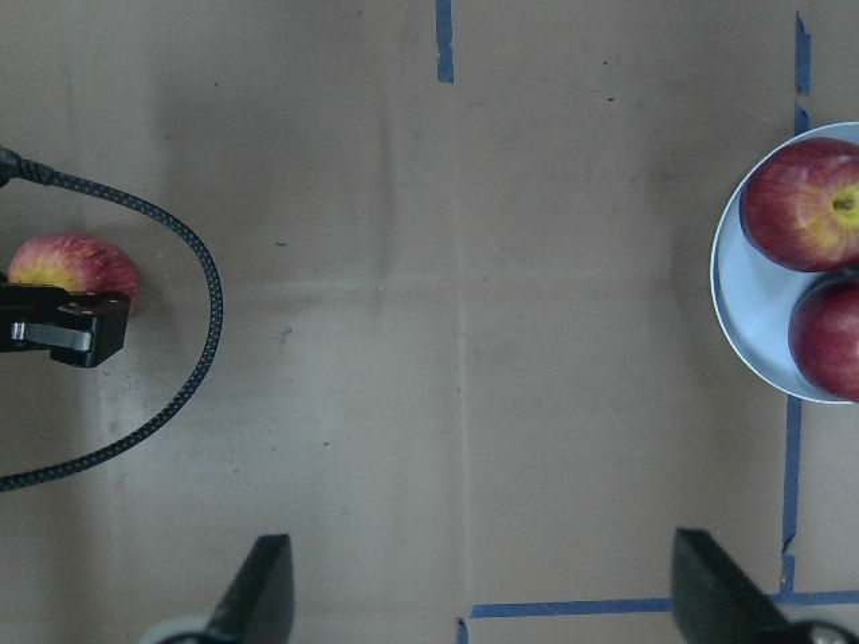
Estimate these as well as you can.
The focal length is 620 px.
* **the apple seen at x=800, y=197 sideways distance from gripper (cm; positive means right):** 19.7
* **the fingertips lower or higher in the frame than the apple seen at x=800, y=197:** lower
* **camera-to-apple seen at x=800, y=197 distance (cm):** 35.2
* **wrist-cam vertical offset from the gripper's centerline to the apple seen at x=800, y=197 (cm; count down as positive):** -11.1
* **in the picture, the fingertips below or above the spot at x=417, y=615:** above
